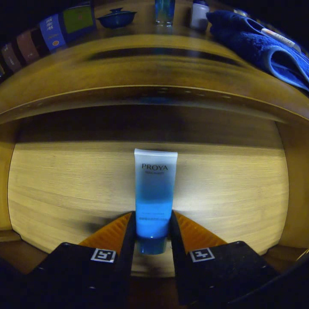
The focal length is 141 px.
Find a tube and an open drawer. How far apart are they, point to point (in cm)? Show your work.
Tube: pixel (154, 193), depth ≈ 12.7 cm
Open drawer: pixel (69, 184), depth ≈ 15.6 cm
Offset in the image plane ≈ 10.9 cm
Depth offset = 15.6 − 12.7 = 2.9 cm
Straight-line distance = √(offset in the image plane² + depth offset²) = √(10.9² + 2.9²) = 11.3 cm
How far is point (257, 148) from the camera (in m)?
0.165
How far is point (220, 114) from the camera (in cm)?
17.5
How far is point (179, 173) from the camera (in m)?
0.157
